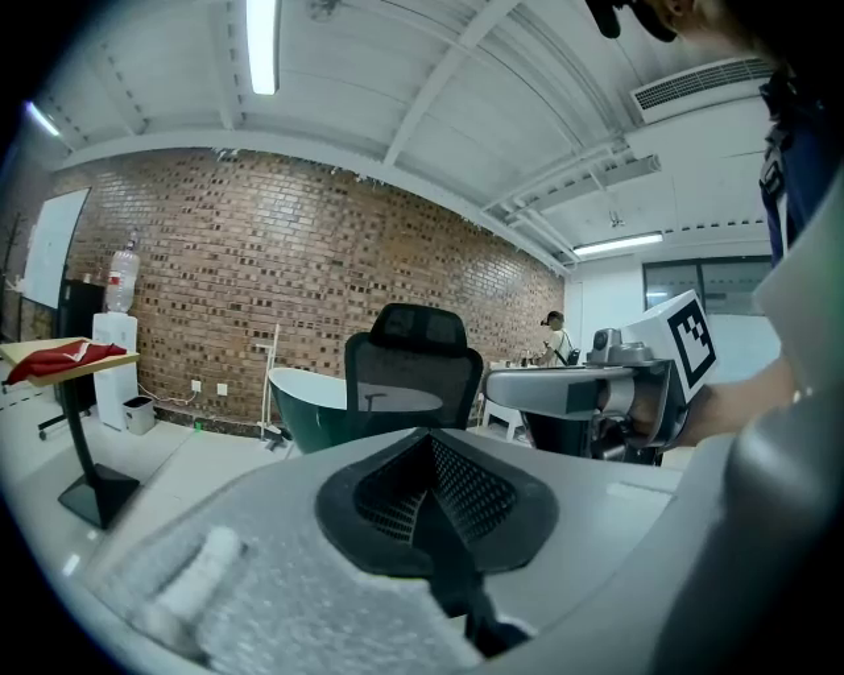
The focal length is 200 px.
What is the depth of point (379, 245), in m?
1.652
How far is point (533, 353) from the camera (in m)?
2.766
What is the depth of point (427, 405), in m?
0.697
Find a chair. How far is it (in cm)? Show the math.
Pixel: (412, 371)
Opposite edges: (346, 372), (482, 368)
Span in the image = √((482 - 346)² + (372 - 368)²) = 136 px
True span ≈ 50.5 cm
Depth = focal length · true span / span in the image = 200 · 50.5 / 136 = 74.3 cm
